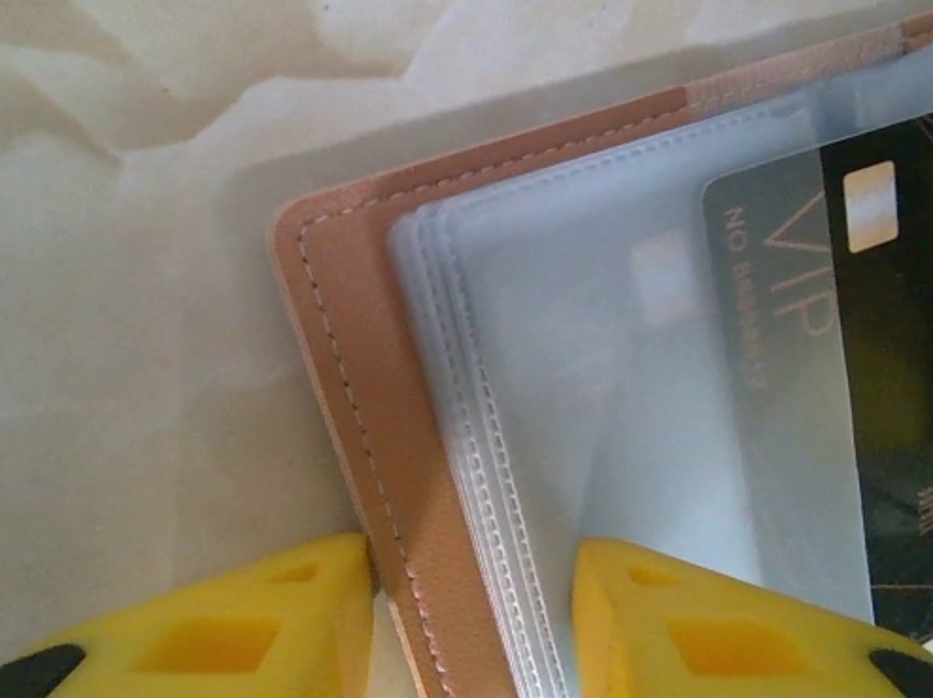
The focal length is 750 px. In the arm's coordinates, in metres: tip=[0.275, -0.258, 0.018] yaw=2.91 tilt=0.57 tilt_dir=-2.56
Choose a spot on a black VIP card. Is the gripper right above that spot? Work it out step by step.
Black VIP card: at (867, 253)
Where the gripper would land: (473, 573)
Offset right in the picture ≈ 0.054 m
Offset up in the picture ≈ 0.041 m
Picture right, in the arm's axes = (cos(yaw), sin(yaw)) = (cos(2.91), sin(2.91)) = (-0.973, 0.230)
Picture up, in the arm's axes = (-sin(yaw), cos(yaw)) = (-0.230, -0.973)
Move = offset right × picture right + offset up × picture up = 0.054 × (-0.973, 0.230) + 0.041 × (-0.230, -0.973) = (-0.062, -0.027) m
Target = tip + move = (0.275, -0.258) + (-0.062, -0.027) = (0.213, -0.285) m
Length of the move = √((-0.062)² + (-0.027)²) = 0.068 m
Lined up (within 0.02 m)? 0.068 ≥ 0.02, so no
